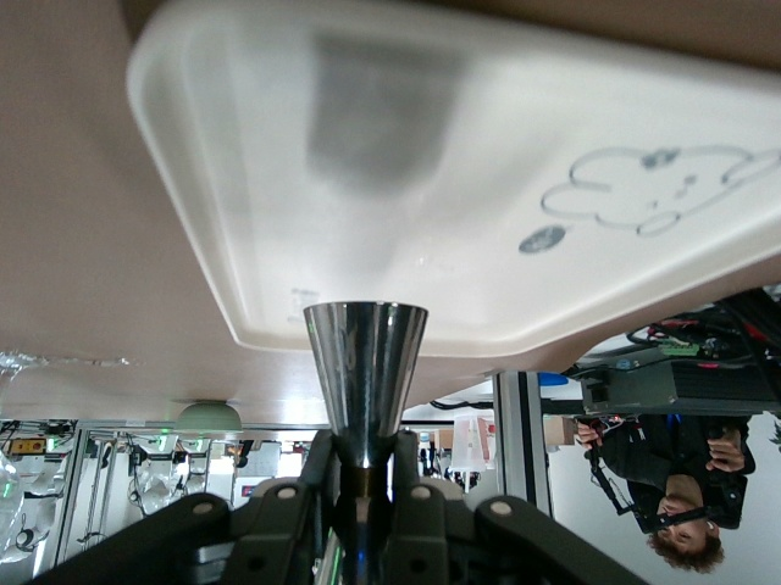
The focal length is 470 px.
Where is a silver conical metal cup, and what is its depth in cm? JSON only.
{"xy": [364, 341], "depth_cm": 14.4}
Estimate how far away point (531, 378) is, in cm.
50.7
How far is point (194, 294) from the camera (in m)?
0.28
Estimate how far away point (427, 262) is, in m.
0.23
